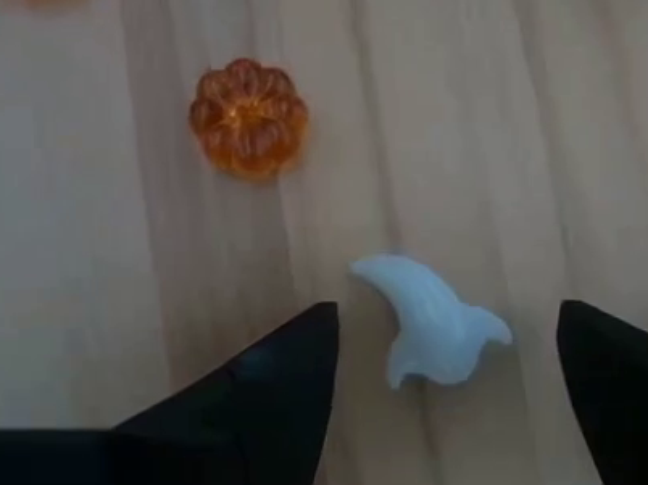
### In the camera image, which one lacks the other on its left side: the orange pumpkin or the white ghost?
the orange pumpkin

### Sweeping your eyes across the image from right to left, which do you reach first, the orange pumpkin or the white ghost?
the white ghost

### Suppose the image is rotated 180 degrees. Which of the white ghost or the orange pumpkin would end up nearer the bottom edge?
the orange pumpkin

